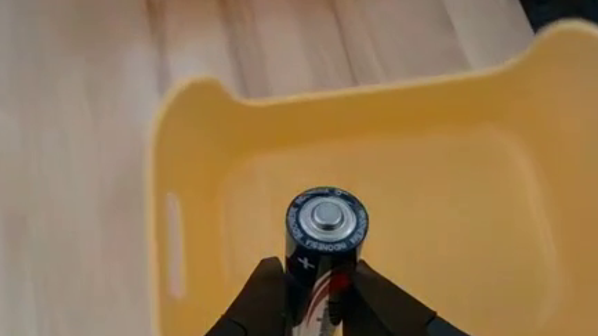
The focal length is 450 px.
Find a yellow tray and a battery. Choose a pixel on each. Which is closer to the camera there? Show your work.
Yellow tray: at (468, 154), depth ≈ 25.7 cm
Battery: at (328, 216), depth ≈ 8.1 cm
Comparison: 8.1 < 25.7
Closer to the camera: battery
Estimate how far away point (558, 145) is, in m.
0.234
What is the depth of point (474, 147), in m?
0.258
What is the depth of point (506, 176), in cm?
25.2
